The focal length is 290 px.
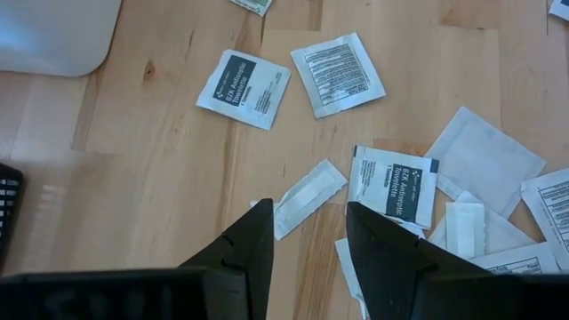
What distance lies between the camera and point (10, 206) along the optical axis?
19.4 centimetres

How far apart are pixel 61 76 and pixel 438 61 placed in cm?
28.6

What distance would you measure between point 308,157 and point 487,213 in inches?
4.79

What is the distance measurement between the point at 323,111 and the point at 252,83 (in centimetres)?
5.6

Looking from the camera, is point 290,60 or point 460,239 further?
point 290,60

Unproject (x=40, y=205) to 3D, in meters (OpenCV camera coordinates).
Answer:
(-0.175, 0.031, 0.202)

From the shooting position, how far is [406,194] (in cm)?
19.0

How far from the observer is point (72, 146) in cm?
21.0

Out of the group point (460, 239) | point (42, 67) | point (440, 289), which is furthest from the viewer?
point (42, 67)

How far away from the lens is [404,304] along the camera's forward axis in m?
0.065

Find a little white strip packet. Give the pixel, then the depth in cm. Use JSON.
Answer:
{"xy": [306, 196], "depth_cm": 19.4}

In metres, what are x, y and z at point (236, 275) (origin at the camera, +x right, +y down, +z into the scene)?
(-0.010, 0.022, 0.056)

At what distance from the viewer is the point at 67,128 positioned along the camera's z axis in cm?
21.3

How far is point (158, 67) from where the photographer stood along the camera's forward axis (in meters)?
0.219

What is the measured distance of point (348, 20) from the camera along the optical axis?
0.218 m

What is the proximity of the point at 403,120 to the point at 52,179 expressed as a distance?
254 mm

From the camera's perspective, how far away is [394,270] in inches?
2.72

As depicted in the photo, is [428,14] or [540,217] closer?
[540,217]
